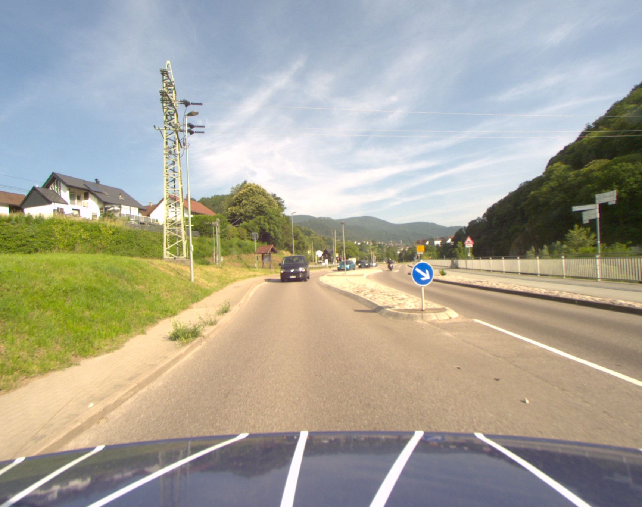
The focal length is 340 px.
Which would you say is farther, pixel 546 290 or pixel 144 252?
pixel 144 252

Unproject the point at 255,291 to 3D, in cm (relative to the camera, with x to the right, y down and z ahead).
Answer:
(-370, 208, 1855)

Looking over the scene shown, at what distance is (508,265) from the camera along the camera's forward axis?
24131mm

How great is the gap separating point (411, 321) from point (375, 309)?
185 cm

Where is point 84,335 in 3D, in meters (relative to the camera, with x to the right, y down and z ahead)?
(-4.43, 1.54, 6.09)

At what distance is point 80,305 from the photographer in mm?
7011

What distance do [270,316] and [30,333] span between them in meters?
5.86

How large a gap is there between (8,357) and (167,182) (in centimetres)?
1948

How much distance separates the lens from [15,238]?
28.3 meters

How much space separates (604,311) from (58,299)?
13205 mm

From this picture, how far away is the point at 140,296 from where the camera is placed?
9614 mm

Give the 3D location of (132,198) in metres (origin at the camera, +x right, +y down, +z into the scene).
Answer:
(-35.64, -10.40, 62.50)

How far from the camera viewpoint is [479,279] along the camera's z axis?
21118mm

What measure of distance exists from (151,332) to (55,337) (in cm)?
231

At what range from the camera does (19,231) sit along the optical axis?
29.4 meters

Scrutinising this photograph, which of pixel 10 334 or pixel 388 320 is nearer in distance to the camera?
pixel 10 334

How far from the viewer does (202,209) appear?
71.2 m

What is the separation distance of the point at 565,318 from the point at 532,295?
4465 mm

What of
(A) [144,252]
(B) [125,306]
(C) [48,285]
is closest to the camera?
(C) [48,285]

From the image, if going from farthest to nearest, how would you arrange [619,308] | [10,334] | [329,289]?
[329,289]
[619,308]
[10,334]

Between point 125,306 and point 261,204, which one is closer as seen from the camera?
point 125,306

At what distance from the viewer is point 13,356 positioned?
4625mm

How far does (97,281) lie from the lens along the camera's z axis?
8974mm
